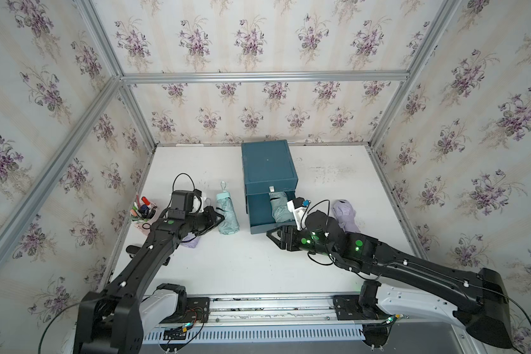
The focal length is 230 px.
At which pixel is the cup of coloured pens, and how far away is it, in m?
(141, 207), 0.877 m
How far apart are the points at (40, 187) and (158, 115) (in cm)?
62.2
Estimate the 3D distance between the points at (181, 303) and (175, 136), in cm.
81.5
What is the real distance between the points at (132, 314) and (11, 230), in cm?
36.3
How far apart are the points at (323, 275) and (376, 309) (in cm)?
20.7
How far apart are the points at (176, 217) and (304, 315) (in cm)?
51.0
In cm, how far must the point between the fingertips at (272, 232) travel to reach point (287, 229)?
9.1
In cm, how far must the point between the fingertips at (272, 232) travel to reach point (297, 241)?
10.8
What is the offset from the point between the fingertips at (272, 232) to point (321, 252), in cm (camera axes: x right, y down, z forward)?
11.4, 1.1, -13.3
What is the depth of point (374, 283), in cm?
67.1
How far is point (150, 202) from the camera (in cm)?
88.1
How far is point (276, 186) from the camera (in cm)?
83.5
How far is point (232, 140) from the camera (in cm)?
125.3
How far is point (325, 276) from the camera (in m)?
0.823
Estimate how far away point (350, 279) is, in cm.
81.7
